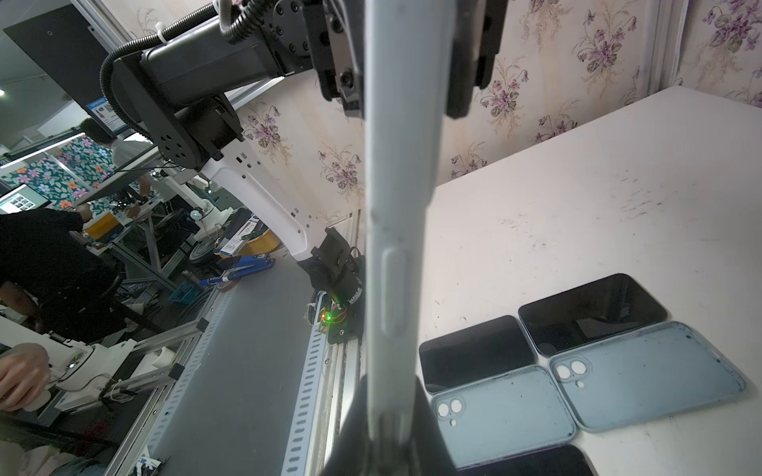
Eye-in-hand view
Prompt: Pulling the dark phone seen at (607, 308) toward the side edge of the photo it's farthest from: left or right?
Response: left

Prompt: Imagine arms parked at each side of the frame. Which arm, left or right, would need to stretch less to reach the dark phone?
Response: right

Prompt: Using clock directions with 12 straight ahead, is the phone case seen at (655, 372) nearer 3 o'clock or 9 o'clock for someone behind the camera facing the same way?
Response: 3 o'clock

